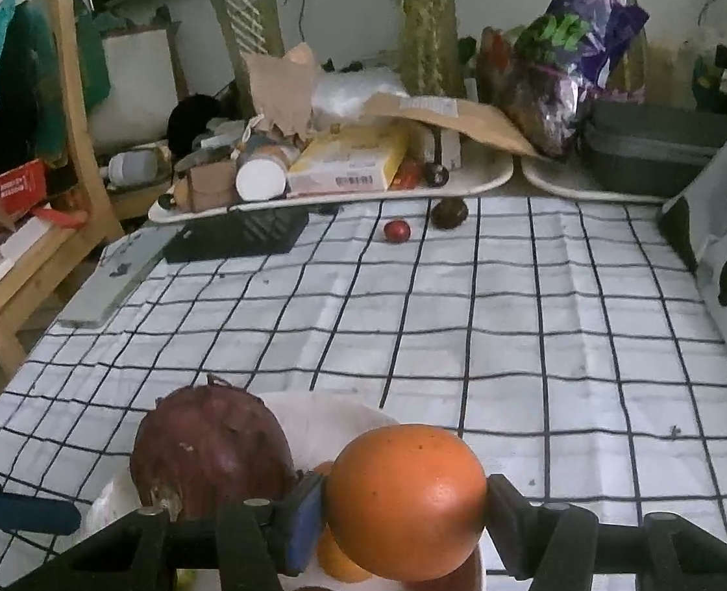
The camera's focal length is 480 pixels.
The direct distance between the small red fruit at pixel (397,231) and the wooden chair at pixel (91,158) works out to 29.9 in.
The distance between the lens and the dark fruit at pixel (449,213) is 16.2 in.
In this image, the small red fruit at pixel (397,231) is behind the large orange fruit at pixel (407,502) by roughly 11.7 in.
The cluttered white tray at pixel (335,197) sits 18.7 in from the camera.
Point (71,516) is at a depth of 7.5 in.
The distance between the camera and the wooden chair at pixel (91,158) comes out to 33.2 in.
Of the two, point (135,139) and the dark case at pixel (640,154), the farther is point (135,139).
